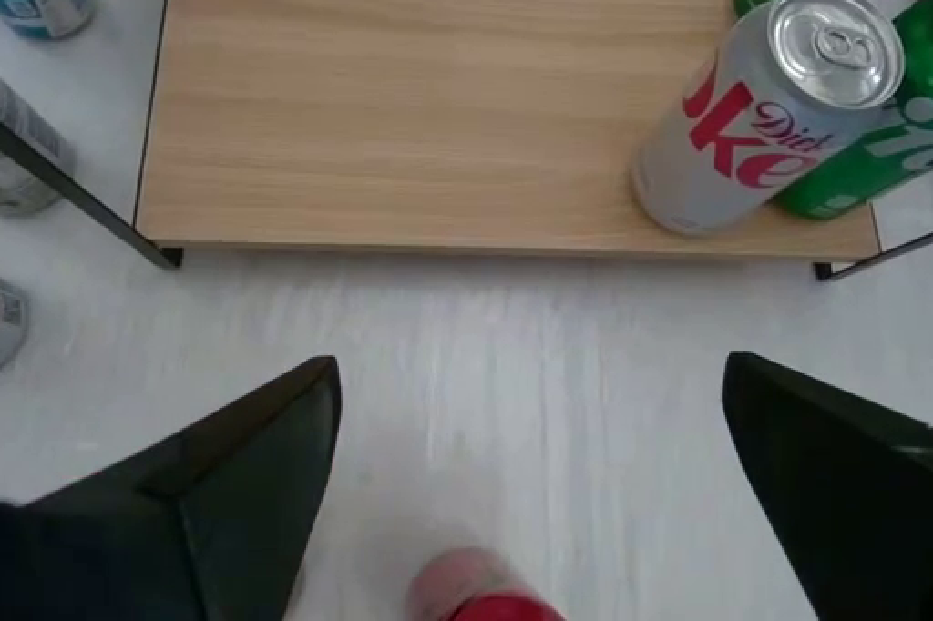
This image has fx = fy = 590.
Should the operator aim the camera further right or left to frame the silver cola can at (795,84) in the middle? right
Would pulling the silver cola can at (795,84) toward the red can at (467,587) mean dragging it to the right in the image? no
